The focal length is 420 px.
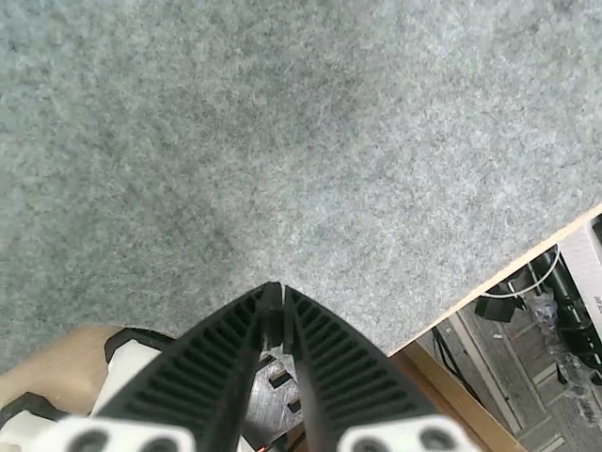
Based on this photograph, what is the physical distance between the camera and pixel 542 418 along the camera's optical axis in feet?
3.633

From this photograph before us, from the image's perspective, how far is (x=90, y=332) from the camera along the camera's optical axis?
0.624 ft

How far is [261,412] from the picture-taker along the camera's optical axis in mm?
211

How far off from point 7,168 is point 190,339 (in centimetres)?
12.3

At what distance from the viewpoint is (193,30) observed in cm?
17.0

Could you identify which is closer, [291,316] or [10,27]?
[291,316]

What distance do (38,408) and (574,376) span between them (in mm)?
1234

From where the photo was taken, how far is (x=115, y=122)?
0.567 ft

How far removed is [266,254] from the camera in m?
0.195

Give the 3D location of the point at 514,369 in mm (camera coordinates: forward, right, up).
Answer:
(1057, 507, -355)

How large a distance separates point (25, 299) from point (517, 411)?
3.938ft

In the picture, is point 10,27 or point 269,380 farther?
point 269,380

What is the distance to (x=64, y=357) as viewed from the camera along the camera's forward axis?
19.0 centimetres

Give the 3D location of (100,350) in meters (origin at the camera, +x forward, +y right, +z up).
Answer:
(0.194, -0.096, -0.057)

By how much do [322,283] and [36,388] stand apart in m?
0.138

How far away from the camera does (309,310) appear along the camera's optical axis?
0.390 ft

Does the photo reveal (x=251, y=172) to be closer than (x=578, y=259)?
Yes

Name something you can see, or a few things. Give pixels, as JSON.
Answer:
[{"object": "white box", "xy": [592, 259]}, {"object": "looped white cable", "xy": [536, 283]}]
